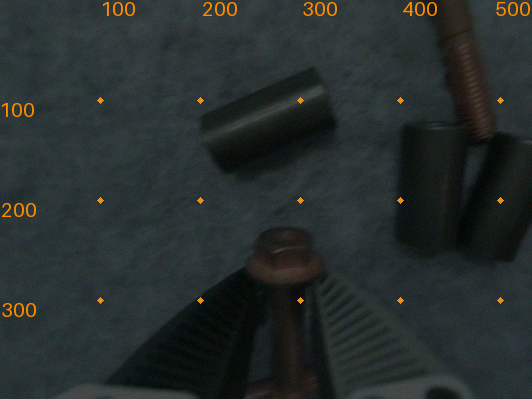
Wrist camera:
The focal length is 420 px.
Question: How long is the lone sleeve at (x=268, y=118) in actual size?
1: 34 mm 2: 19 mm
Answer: 1

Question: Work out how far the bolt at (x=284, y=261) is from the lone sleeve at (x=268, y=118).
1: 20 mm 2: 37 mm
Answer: 2

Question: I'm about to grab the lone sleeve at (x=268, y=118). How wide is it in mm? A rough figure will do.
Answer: 16 mm

